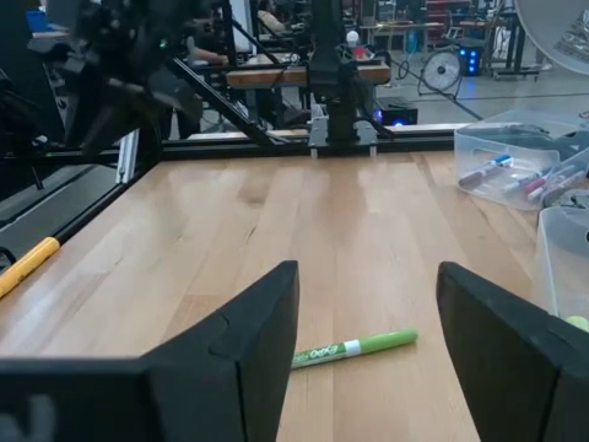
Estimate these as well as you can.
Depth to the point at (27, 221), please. Estimated at 59.2 centimetres.
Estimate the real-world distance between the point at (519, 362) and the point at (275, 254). About 39.3 centimetres.
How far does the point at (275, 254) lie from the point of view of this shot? Close to 45.3 centimetres.
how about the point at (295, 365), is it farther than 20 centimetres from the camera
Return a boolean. true
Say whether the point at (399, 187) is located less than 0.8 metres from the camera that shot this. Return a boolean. true
